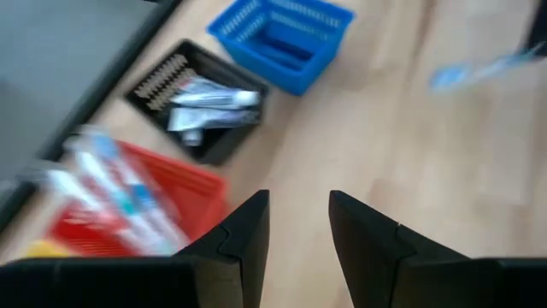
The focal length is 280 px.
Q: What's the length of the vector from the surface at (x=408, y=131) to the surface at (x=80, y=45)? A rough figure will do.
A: Around 2.26 m
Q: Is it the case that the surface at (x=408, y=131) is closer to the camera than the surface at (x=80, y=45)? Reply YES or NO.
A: YES
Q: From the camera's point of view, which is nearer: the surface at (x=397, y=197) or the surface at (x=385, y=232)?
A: The surface at (x=385, y=232)
